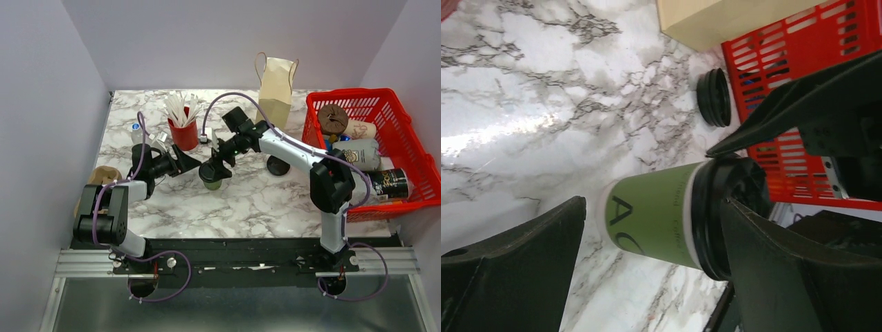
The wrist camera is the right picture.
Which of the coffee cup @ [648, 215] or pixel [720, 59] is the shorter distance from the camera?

The coffee cup @ [648, 215]

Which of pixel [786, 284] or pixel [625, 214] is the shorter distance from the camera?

Pixel [786, 284]

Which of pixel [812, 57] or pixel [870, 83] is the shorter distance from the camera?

Pixel [870, 83]

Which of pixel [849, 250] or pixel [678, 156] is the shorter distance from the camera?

Pixel [849, 250]

